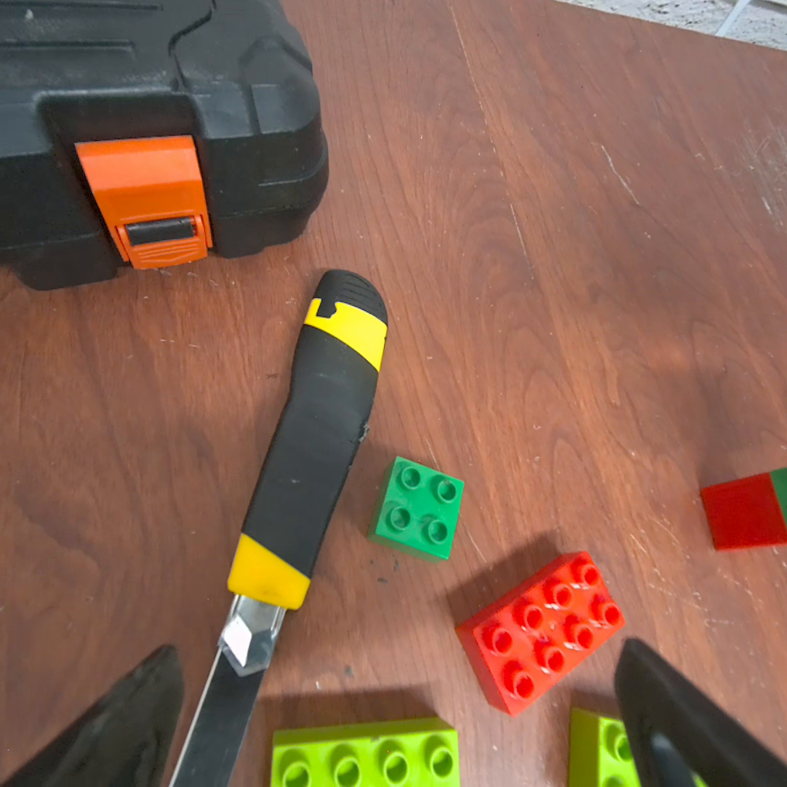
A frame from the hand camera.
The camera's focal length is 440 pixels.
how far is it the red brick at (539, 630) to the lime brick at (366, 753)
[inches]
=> 3.0 inches.
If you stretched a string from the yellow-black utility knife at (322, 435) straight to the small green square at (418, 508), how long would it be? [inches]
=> 1.9 inches.
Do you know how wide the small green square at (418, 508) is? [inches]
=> 1.3 inches.
